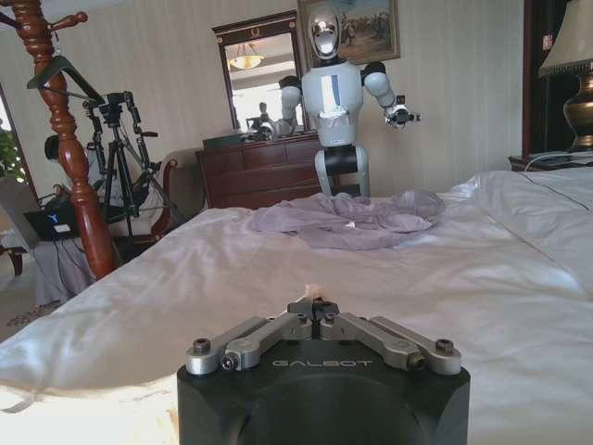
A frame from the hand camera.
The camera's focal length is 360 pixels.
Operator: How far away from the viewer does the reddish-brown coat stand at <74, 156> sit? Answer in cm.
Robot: About 118.7 cm
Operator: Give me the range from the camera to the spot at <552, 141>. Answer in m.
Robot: About 2.890 m
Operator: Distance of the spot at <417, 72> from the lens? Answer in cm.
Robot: About 309.9 cm
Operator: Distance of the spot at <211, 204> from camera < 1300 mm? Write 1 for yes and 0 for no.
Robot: 0
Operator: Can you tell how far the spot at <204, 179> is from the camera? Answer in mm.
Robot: About 3116 mm
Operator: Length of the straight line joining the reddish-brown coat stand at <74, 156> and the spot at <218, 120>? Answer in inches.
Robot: About 94.6 in
